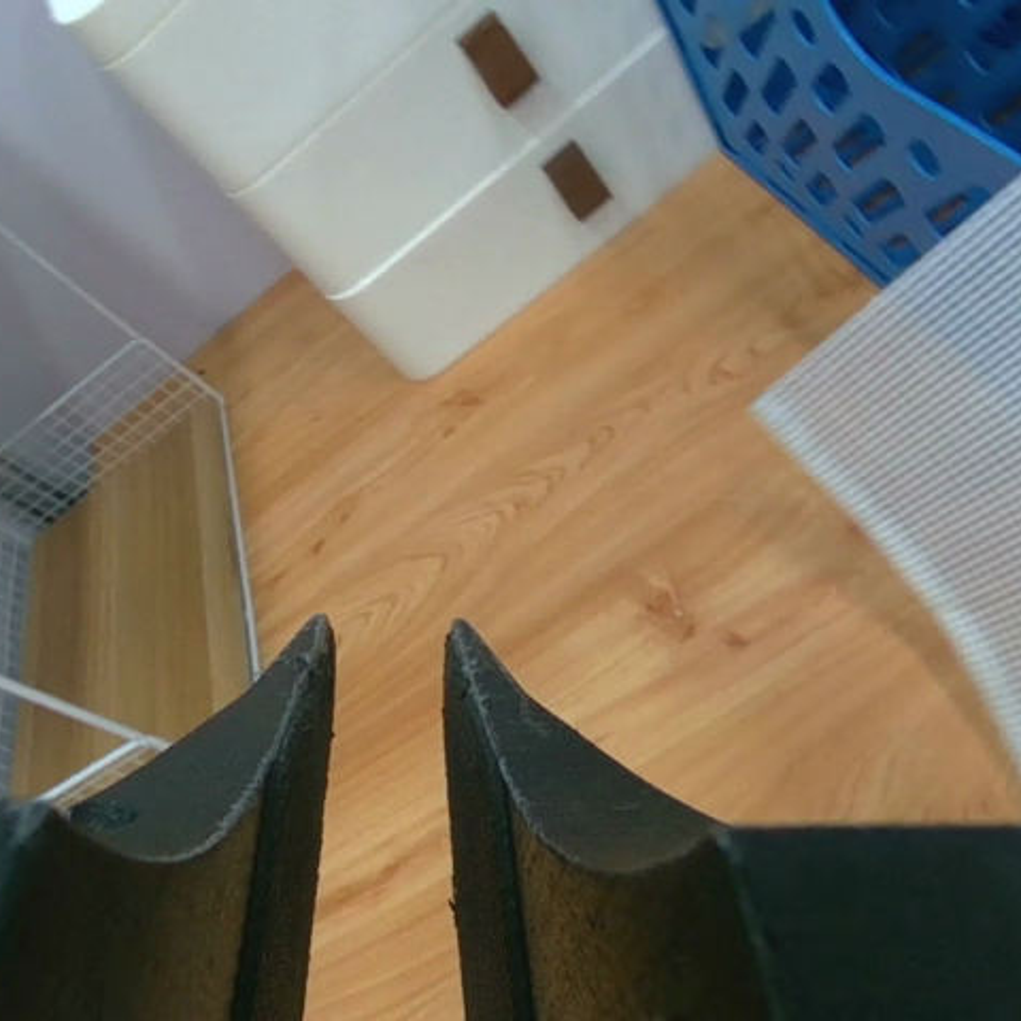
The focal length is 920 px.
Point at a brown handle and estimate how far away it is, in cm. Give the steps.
Pixel: (573, 175)
Edges: (558, 153), (596, 209)
Apparent size = √((596 − 558)² + (209 − 153)²) = 68 px
Real size ≈ 3.6 cm
Distance from the camera = focal length × real size ÷ apparent size = 920 × 3.6 ÷ 68 = 48.7 cm
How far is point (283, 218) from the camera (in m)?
0.44
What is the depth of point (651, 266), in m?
0.47
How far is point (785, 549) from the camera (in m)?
0.35
